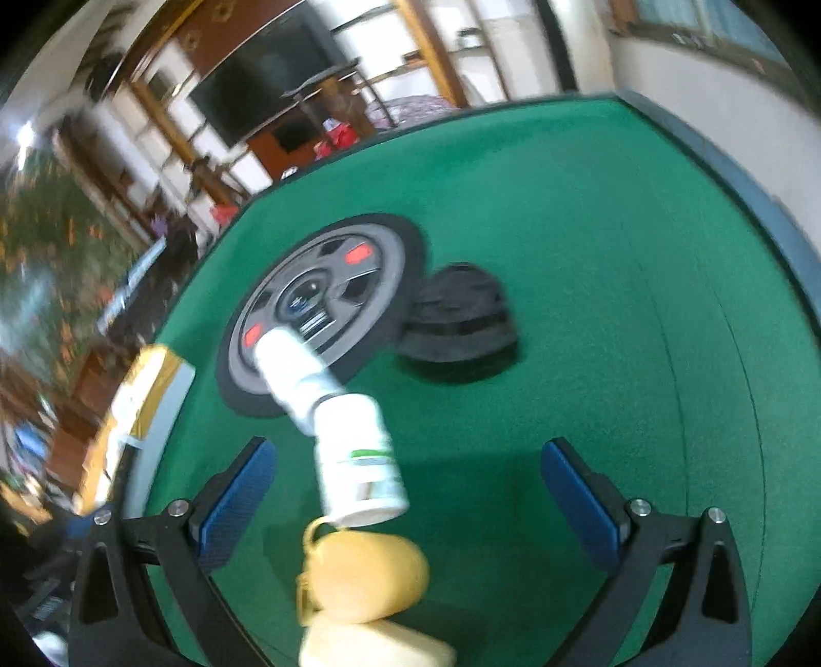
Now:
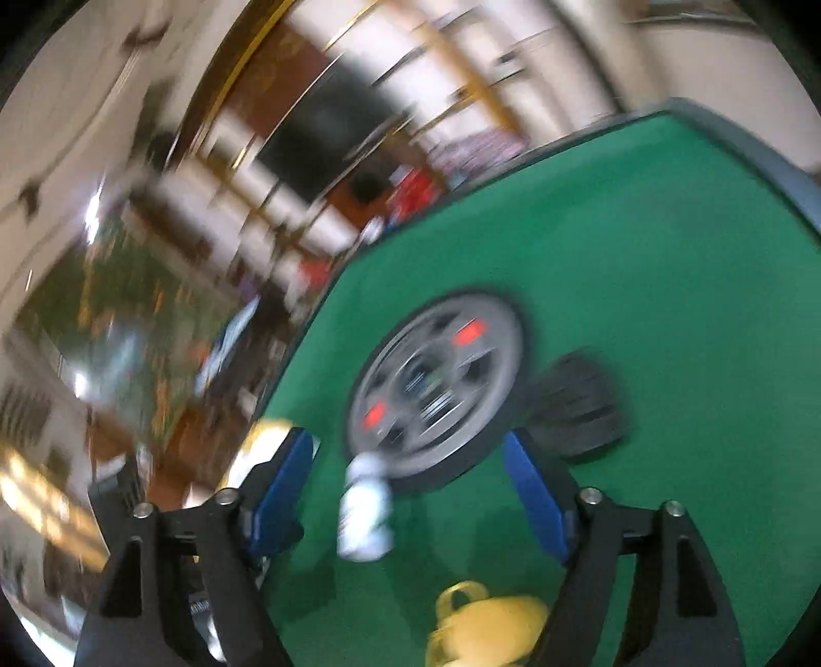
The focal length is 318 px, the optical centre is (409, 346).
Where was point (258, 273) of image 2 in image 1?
[173, 210]
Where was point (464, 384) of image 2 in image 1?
[340, 302]
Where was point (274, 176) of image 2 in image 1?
[203, 114]
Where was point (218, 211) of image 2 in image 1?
[143, 145]
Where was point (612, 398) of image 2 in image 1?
[498, 309]
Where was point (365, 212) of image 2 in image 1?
[284, 161]
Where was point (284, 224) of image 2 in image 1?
[203, 163]
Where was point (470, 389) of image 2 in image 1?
[346, 307]
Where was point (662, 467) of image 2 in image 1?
[557, 396]
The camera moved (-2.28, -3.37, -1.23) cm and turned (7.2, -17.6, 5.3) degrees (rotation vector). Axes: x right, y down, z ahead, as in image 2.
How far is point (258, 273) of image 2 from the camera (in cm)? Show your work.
Same point in image 1: (173, 210)
Lens distortion: too large to triangulate
Depth by eye ~ 347.4 cm
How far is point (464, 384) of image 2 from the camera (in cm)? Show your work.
Same point in image 1: (340, 302)
Lens distortion: small
Without the rotation = (340, 302) rotated by (-7.2, 17.6, -5.3) degrees = (437, 345)
Disparity in y = 345 - 384 = -39 px
Pixels from centre = 345 - 346 = -1 px
Depth = (focal length * move down - pixels from centre * move ahead) / disparity = (318 * (-3.37) - (-1) * (-1.23)) / (-39) = (-1071.66 - 1.23) / (-39) = -1072.89 / (-39) = 27.5 cm
